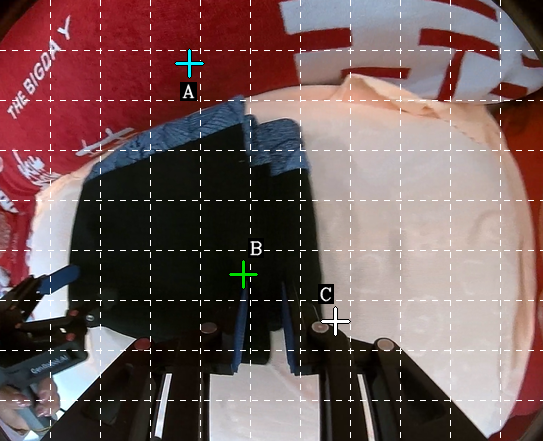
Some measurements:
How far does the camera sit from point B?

13.3 cm

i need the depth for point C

15.0 cm

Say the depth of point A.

15.4 cm

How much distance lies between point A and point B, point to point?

19.2 cm

